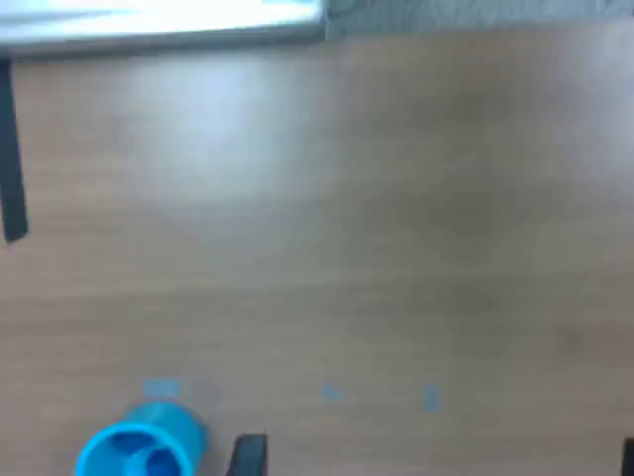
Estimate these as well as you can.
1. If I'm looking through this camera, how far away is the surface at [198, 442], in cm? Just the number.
54.4
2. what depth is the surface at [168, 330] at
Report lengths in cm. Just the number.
56.3
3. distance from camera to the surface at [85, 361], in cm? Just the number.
57.0
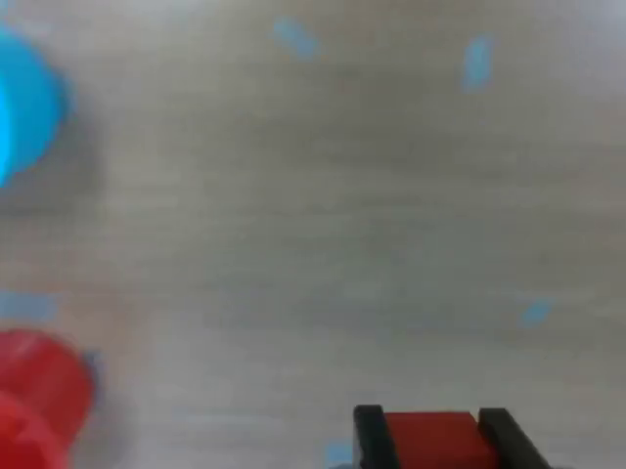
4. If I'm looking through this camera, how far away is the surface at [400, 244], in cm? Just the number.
34.0
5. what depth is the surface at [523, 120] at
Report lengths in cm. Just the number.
31.6
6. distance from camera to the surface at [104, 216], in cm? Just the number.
33.6
